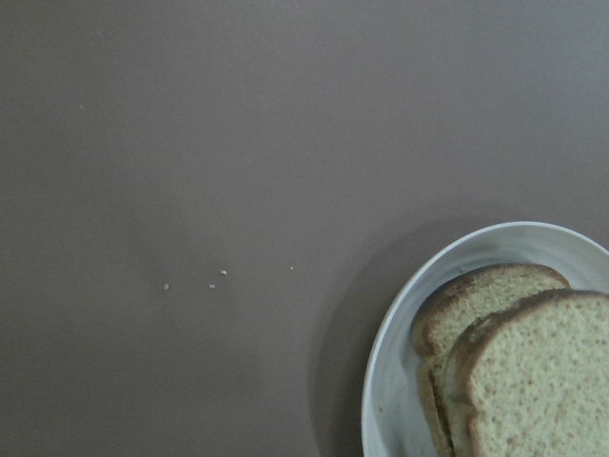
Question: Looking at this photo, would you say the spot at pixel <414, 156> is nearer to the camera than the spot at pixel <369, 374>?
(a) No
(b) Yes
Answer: a

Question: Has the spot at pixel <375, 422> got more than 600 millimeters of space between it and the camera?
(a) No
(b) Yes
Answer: a

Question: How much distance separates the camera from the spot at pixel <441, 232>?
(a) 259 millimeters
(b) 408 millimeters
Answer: a

